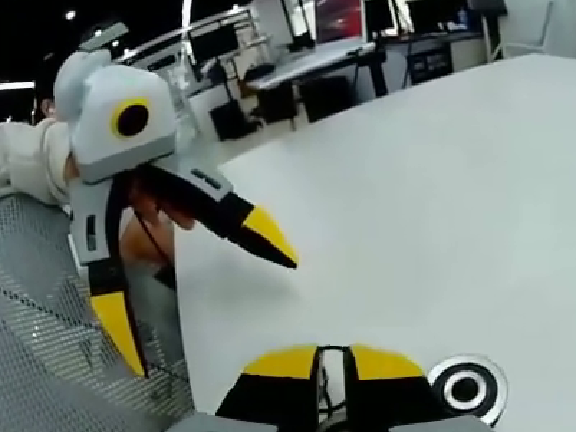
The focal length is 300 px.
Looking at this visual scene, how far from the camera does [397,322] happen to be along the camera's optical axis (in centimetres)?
17.0

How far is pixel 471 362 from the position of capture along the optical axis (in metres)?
0.112

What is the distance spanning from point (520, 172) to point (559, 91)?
0.348m

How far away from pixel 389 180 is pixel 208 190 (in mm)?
189

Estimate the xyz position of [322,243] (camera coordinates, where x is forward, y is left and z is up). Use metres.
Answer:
(0.258, -0.029, -0.023)

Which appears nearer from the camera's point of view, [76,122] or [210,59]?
[76,122]

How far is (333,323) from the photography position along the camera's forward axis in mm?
187

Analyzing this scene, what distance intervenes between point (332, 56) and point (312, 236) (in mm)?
444

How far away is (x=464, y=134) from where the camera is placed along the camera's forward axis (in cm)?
33.5

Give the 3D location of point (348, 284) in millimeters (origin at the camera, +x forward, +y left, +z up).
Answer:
(210, -42, -49)

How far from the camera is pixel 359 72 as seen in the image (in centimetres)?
171.8

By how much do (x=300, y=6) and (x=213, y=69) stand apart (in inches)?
69.19

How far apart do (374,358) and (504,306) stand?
115 millimetres

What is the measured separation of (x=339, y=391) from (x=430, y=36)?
6.764 feet

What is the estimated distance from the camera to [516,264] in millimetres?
162

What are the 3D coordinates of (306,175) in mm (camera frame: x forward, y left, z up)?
(376, -23, 50)

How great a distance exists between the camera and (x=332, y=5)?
1.998 feet

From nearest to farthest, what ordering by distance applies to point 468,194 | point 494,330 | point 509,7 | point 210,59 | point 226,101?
point 494,330 < point 468,194 < point 509,7 < point 210,59 < point 226,101

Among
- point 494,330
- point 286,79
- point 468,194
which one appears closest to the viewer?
point 494,330

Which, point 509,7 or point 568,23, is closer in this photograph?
point 568,23

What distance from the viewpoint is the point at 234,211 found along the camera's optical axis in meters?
0.207

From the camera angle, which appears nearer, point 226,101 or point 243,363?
point 243,363

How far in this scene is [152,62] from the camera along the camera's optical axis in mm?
3755
